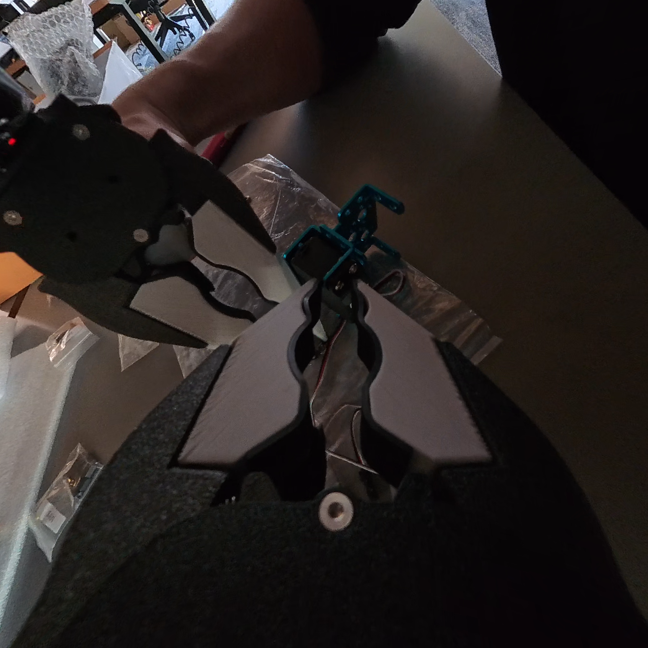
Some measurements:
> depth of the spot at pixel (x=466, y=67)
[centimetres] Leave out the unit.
25
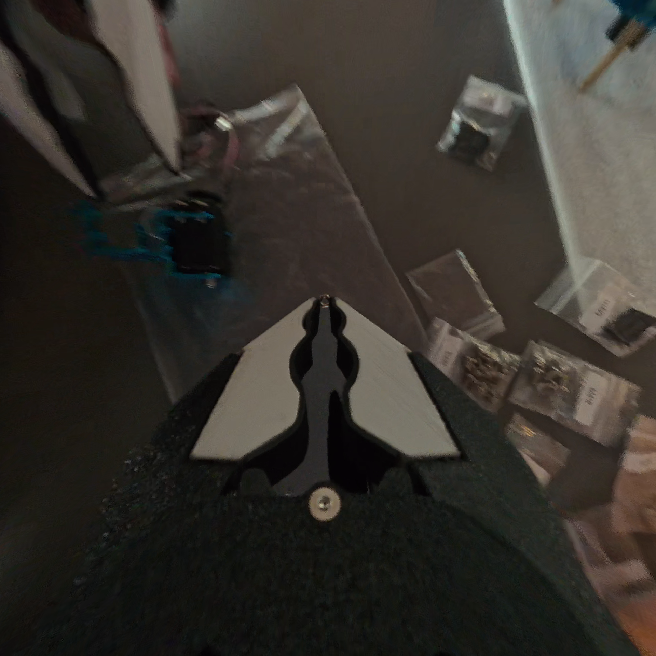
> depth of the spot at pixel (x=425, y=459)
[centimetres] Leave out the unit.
6
